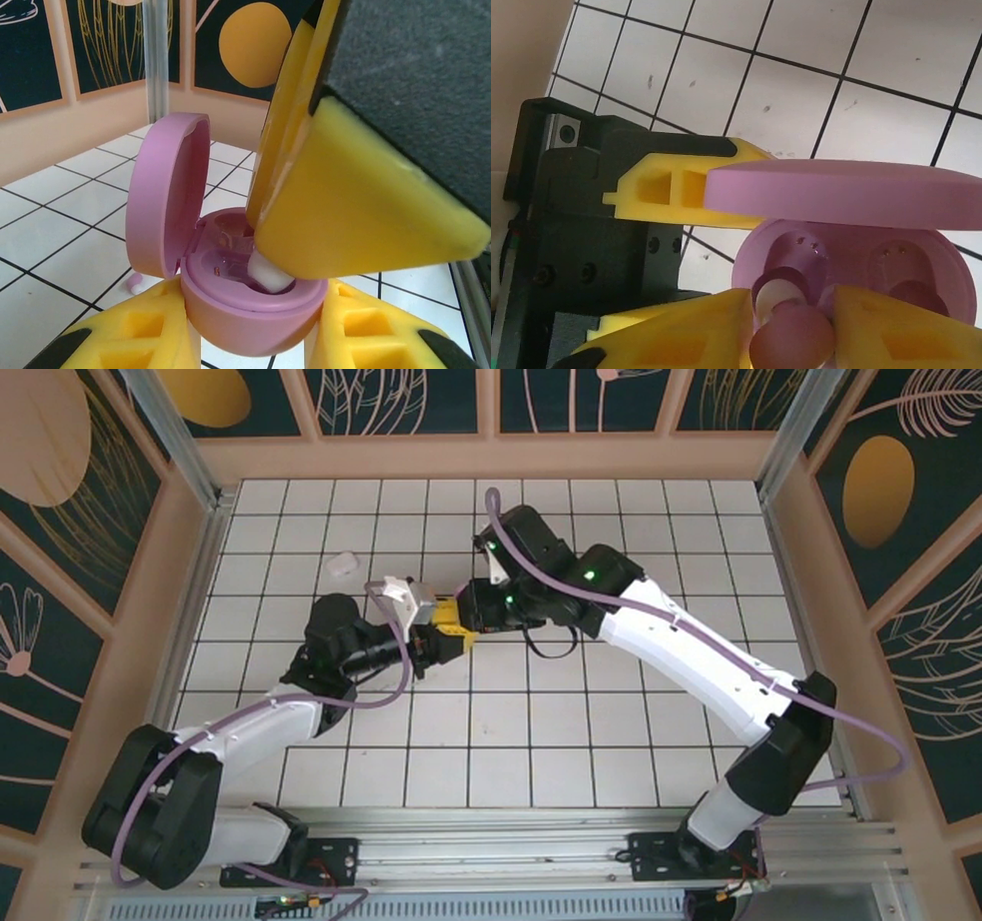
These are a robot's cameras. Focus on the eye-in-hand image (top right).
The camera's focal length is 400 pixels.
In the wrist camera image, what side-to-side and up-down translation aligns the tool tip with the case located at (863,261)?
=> 1.8 centimeters right, then 0.6 centimeters up
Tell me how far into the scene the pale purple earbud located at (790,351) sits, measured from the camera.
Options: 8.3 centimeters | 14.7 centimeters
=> 8.3 centimeters
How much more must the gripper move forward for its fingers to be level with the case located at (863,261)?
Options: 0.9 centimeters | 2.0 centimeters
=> 0.9 centimeters
